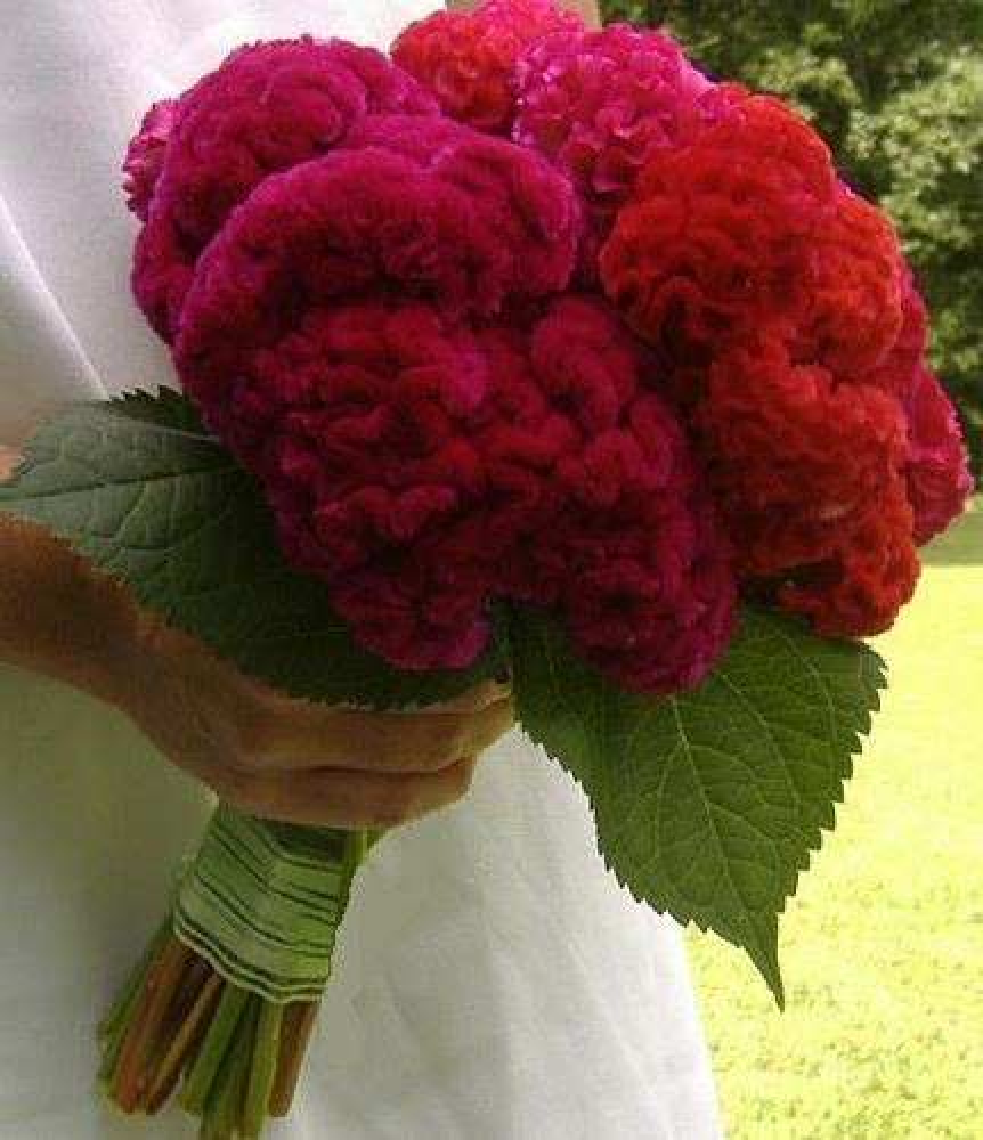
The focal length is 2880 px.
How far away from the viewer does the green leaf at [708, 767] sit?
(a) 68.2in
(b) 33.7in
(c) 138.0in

b

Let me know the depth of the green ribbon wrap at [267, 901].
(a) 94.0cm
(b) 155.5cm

a

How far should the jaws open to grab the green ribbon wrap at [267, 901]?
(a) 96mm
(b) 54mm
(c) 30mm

b

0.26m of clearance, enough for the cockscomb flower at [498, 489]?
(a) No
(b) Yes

b

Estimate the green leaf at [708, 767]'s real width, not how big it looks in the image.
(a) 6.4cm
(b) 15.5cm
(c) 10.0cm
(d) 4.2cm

c

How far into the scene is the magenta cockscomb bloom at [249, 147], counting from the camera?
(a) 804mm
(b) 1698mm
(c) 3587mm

a

